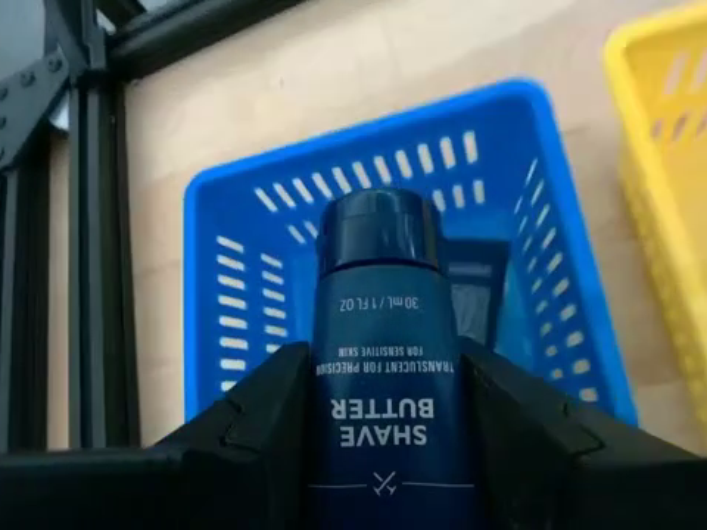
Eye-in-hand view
Operator: What's the range from the camera to the spot at pixel (645, 39)?
Robot: About 5.7in.
Operator: Tell me the distance from the viewpoint to the spot at pixel (299, 371).
Robot: About 3.4in.
Operator: What's the z-distance of the spot at pixel (339, 37) from the camera?
Robot: About 9.4in.
Operator: Let me know the depth of the spot at pixel (127, 470).
Robot: About 1.4in.
Operator: Please tell me whether the spot at pixel (227, 115) or the spot at pixel (444, 442) is farther from the camera.
Robot: The spot at pixel (227, 115).
